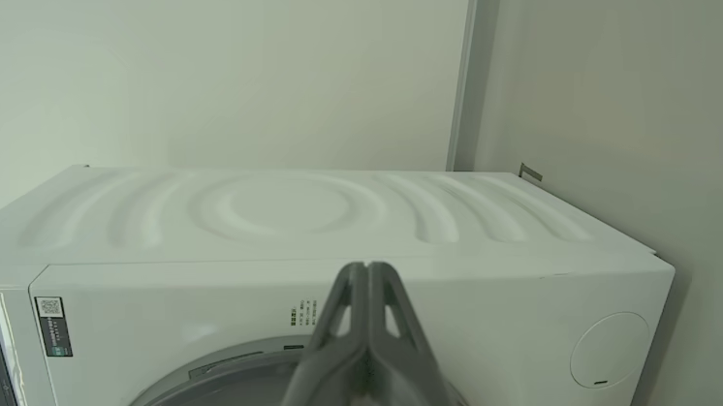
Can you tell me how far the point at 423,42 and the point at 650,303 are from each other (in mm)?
702

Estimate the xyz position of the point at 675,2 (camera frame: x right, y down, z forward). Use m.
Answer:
(0.388, -0.246, 0.622)

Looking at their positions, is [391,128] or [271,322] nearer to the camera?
[271,322]

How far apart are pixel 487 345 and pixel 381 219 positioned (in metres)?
0.204

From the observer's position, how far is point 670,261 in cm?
59.2

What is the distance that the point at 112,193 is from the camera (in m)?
0.680

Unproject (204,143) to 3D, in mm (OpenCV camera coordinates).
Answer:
(-331, -122, 1016)

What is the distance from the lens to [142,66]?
0.952m

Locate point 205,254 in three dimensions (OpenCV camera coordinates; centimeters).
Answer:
(-16.5, 5.4, 49.8)

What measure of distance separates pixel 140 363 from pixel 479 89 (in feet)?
2.847

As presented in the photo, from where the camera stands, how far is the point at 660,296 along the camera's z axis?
51.0 cm

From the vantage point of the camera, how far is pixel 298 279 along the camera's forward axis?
0.463m

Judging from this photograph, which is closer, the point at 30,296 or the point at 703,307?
the point at 30,296

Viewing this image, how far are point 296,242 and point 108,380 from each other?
0.247 metres

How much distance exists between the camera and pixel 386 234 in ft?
1.856

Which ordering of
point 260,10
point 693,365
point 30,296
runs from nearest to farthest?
1. point 30,296
2. point 693,365
3. point 260,10

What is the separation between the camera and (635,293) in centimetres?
50.2

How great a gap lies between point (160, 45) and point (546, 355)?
0.871m

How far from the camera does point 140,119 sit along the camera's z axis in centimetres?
97.5

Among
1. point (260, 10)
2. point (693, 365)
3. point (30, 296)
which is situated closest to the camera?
point (30, 296)

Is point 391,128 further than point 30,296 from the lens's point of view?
Yes

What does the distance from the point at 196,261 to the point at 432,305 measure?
0.810 ft

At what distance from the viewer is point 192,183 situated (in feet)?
2.394
